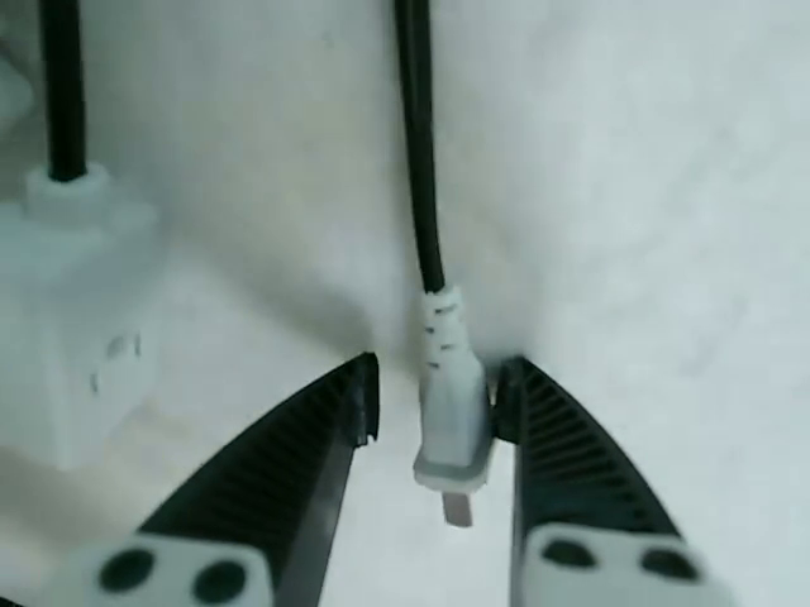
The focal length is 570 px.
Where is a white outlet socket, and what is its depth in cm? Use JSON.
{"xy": [82, 256], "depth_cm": 8.6}
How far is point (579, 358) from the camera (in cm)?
11.2
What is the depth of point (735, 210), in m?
0.090
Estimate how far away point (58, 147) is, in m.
0.084
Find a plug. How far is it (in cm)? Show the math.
Position in the image: (451, 464)
Edge pixels: (421, 404), (490, 408)
Size in pixels = sqrt((490 - 421)^2 + (408 - 404)^2) = 69 px
Real size ≈ 1.5 cm
Depth = focal length * real size / size in pixels = 570 * 1.5 / 69 = 12.4 cm
